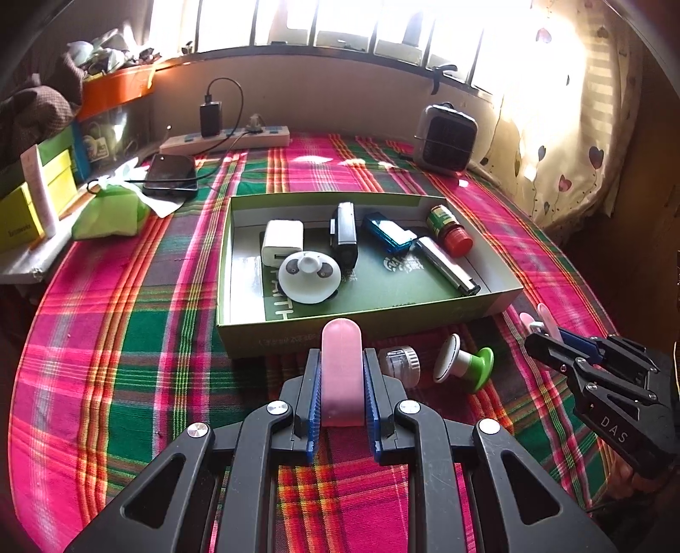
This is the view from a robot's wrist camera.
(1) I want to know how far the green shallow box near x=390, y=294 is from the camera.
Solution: Looks like 21.0 cm.
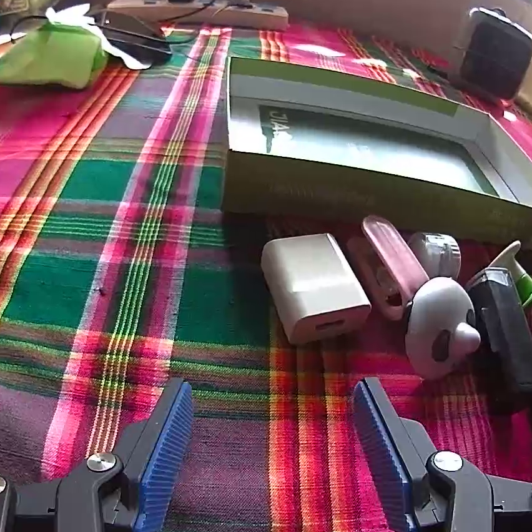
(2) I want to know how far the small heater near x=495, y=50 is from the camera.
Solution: Looks like 39.1 cm.
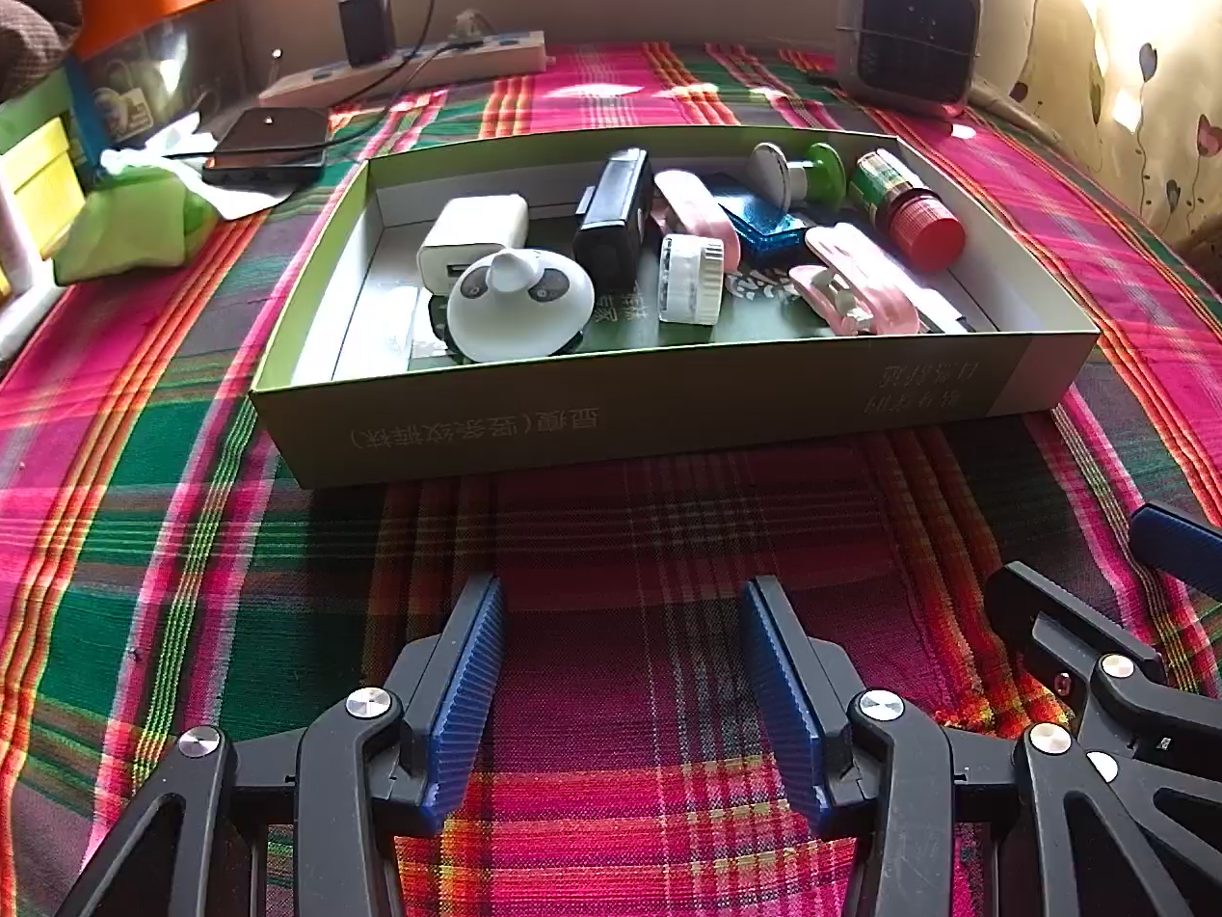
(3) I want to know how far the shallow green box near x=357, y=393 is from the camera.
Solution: Looks like 12.1 cm.
